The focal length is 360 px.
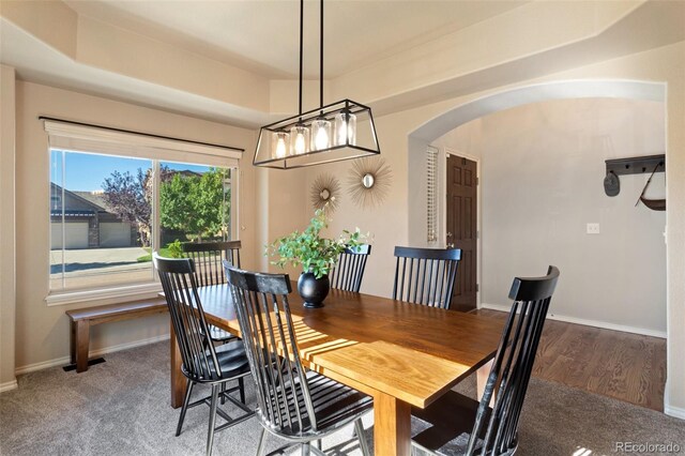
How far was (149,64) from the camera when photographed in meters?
2.89

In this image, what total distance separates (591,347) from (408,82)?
311cm

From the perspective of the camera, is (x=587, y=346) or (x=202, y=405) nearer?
(x=202, y=405)

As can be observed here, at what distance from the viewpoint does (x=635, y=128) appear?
3938mm

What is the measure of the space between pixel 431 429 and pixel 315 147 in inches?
58.4

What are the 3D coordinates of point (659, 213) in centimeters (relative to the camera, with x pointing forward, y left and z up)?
(381, -339, 15)

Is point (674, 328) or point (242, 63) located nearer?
point (674, 328)

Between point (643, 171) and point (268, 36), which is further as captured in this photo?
point (643, 171)

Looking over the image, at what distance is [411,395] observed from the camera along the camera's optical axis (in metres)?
1.04

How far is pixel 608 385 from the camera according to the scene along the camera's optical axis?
2684 mm

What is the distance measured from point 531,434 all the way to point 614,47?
2.47m

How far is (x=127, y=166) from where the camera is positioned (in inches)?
140

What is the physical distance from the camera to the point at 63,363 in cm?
309

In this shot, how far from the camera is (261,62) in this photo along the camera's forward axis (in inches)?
132

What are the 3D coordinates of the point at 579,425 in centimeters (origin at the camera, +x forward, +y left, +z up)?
(217, -144, -120)

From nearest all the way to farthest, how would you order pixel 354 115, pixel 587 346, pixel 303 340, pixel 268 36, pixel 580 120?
1. pixel 303 340
2. pixel 354 115
3. pixel 268 36
4. pixel 587 346
5. pixel 580 120

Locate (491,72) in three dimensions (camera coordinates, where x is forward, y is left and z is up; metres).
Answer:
(2.69, -1.13, 1.18)

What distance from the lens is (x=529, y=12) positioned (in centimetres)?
243

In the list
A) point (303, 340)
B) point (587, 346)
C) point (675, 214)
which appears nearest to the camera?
point (303, 340)

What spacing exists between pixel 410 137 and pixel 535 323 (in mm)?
2810

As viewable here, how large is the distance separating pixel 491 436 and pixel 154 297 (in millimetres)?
3417

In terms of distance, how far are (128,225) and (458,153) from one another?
156 inches

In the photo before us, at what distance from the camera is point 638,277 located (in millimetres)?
3928
